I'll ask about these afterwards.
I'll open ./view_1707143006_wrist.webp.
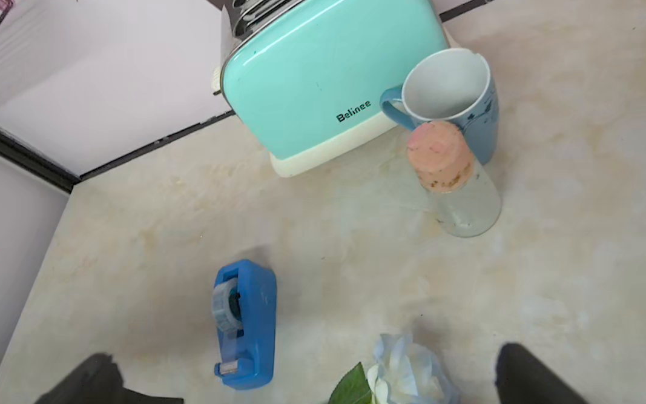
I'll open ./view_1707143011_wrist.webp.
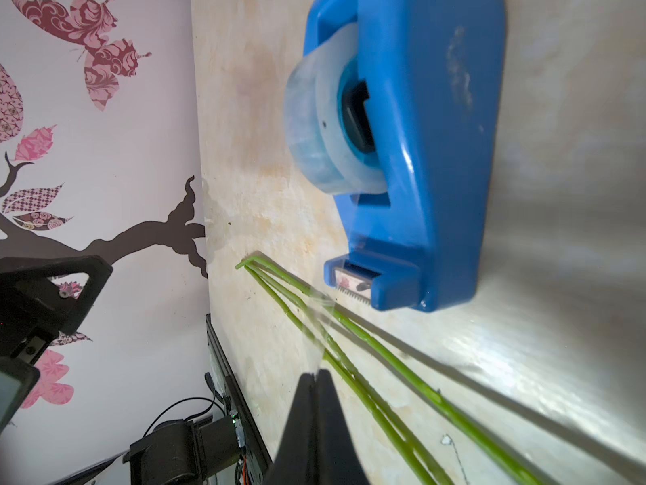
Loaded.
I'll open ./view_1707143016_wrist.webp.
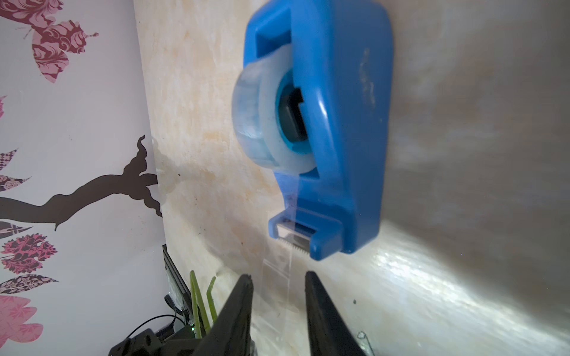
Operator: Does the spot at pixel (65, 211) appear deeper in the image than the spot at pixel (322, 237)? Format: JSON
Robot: {"estimate": true}
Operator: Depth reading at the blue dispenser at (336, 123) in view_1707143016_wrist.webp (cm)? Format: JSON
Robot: {"estimate_cm": 7.8}
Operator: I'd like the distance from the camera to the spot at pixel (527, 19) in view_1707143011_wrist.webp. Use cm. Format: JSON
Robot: {"estimate_cm": 8.6}
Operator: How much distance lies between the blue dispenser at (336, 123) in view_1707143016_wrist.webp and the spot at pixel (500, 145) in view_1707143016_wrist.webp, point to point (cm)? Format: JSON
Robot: {"estimate_cm": 6.0}
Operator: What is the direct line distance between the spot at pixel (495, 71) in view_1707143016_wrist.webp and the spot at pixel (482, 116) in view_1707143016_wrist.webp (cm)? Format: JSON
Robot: {"estimate_cm": 1.5}
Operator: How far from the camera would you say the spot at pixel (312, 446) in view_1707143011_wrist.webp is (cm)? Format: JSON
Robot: {"estimate_cm": 6.5}
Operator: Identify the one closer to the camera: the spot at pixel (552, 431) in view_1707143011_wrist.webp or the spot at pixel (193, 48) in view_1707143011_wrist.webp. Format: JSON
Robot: {"estimate": "spot at pixel (552, 431) in view_1707143011_wrist.webp"}
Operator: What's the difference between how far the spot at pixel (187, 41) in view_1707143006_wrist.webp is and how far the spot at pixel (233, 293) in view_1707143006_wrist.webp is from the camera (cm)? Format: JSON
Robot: {"estimate_cm": 17.1}
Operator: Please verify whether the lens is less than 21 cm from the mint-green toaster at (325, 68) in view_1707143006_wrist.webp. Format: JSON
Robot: {"estimate": false}
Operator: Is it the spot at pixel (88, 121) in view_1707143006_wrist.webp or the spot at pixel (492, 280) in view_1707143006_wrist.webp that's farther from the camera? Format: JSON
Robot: {"estimate": "spot at pixel (88, 121) in view_1707143006_wrist.webp"}
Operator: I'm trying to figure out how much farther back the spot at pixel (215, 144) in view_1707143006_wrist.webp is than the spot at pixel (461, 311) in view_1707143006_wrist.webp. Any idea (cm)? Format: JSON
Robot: {"estimate_cm": 31.6}
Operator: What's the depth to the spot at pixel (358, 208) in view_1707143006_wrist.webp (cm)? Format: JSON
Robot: {"estimate_cm": 49.8}
